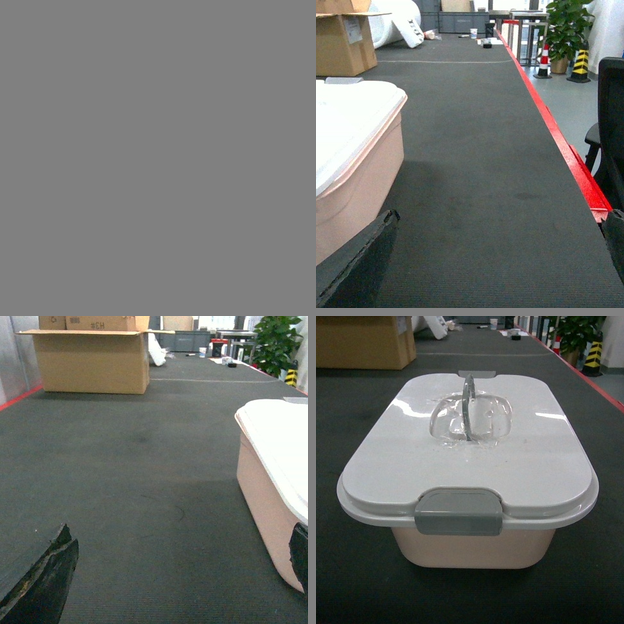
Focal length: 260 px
What lateral correction lines the TCP up with the box near (x=337, y=206)?
A. 6.0 inches left
B. 6.0 inches right
A
What is the depth gap between the gripper fingertips and the box near (x=337, y=206), along the approach direction only?
A. 7.8 inches
B. 4.8 inches
C. 3.0 inches
B
